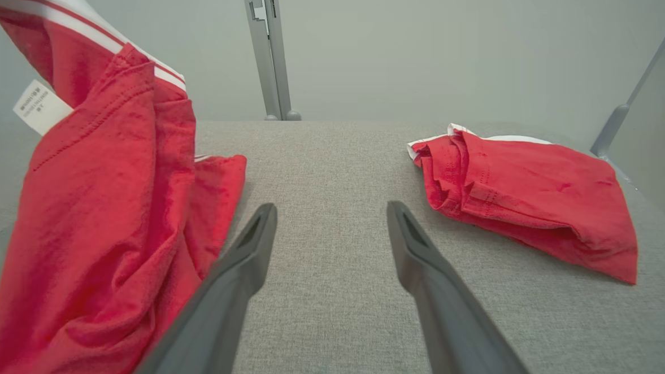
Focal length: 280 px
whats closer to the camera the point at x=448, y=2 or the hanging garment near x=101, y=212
The hanging garment near x=101, y=212, it seems.

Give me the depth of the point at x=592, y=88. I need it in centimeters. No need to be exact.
Roughly 71 cm from the viewpoint.

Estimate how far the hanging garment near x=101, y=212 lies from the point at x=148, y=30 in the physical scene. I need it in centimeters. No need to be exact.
They're about 66 cm apart.

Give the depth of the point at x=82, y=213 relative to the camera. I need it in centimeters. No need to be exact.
The point at x=82, y=213 sits about 15 cm away.

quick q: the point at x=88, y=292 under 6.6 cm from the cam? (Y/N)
N

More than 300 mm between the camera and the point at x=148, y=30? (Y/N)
Y

